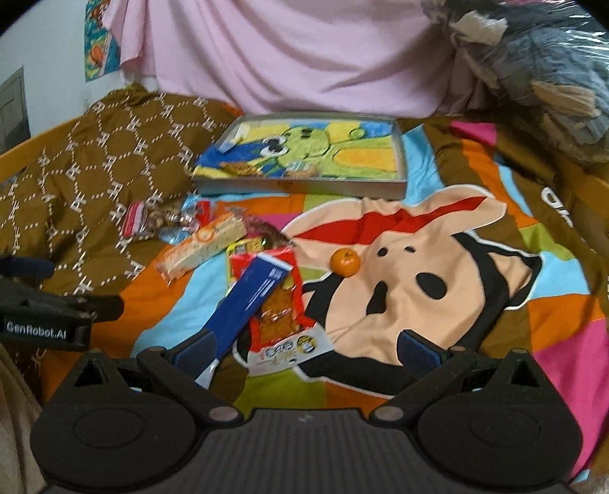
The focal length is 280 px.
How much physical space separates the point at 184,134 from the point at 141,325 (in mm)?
363

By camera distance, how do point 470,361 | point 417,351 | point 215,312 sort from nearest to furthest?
point 470,361, point 417,351, point 215,312

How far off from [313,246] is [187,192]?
24.7 centimetres

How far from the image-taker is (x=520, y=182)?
0.38 metres

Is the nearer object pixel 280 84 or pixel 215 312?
pixel 215 312

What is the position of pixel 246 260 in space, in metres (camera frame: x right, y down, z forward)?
(-0.074, -0.004, 0.340)

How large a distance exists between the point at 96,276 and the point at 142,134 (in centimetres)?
30.4

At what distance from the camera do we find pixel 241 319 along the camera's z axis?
0.27m

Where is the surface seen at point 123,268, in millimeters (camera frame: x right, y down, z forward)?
(-249, 7, 325)

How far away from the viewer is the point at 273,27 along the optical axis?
1.598 ft

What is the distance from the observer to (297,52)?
20.56 inches

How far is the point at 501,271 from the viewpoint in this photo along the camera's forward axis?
242 millimetres

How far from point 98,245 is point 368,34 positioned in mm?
709

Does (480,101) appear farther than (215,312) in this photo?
Yes

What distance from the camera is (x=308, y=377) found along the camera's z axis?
0.766 ft

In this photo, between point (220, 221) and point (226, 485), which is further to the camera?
point (220, 221)

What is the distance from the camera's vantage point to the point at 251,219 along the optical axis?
0.38m

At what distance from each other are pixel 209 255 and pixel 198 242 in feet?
0.08

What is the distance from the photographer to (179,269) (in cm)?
33.5

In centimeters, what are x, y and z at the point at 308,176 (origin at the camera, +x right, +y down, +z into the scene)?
(0.3, -13.3, 41.7)

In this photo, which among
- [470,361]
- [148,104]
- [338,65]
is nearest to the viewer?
[470,361]

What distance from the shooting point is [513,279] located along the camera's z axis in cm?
23.0

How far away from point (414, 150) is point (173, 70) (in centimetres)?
61.0
